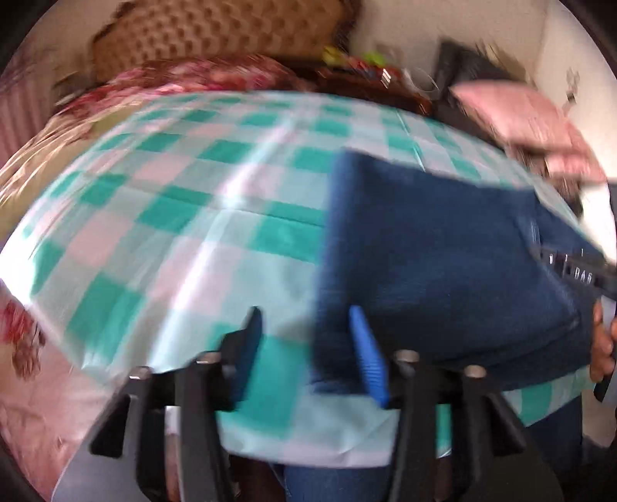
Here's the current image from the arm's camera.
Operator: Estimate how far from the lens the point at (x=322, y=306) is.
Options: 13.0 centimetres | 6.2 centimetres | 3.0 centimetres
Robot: 13.0 centimetres
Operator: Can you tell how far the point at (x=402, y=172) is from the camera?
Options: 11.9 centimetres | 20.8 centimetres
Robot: 20.8 centimetres
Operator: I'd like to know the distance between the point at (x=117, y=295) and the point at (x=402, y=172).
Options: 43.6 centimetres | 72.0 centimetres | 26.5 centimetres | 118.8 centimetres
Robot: 26.5 centimetres
